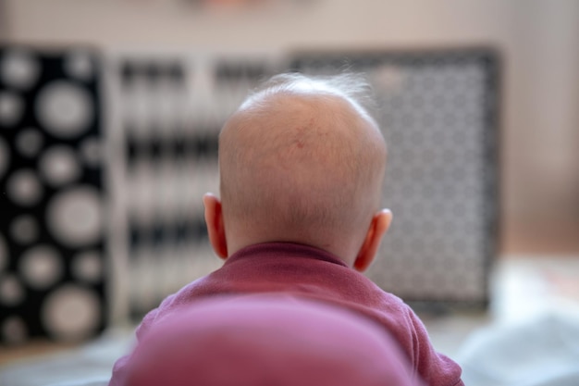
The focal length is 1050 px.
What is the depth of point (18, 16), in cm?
160.8
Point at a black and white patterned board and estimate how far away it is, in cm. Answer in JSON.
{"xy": [171, 162], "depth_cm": 122.3}
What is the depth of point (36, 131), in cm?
117.1
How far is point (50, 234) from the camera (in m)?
1.18
